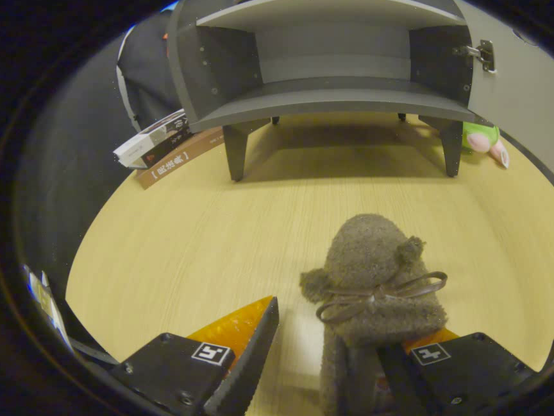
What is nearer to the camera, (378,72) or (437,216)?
(437,216)

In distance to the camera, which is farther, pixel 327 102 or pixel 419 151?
pixel 419 151

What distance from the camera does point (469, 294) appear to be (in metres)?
0.106

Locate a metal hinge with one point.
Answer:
(483, 54)

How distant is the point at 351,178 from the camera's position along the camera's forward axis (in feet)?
0.885

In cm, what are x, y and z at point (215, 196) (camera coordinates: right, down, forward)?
(-9.6, -2.2, 31.1)

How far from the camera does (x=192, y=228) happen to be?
26.5 cm

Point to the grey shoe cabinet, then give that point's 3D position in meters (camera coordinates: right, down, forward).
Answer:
(326, 97), at (0.049, -0.147, 0.201)

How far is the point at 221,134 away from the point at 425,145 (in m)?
0.448

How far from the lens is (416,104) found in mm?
159

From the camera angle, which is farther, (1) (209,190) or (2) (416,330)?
(1) (209,190)

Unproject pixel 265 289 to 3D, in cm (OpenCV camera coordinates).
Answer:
(-1.4, 8.3, 17.3)

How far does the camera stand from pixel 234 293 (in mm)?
176

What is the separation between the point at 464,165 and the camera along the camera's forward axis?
0.241m

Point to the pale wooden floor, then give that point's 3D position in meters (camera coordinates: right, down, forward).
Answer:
[192,242], at (-0.110, 0.047, 0.244)

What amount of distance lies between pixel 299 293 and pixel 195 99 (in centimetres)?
27.7

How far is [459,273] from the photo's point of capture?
0.126 m

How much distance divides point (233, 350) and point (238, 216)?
0.199m

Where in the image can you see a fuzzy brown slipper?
(367, 268)

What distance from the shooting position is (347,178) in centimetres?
27.2

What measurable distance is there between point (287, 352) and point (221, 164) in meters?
0.368
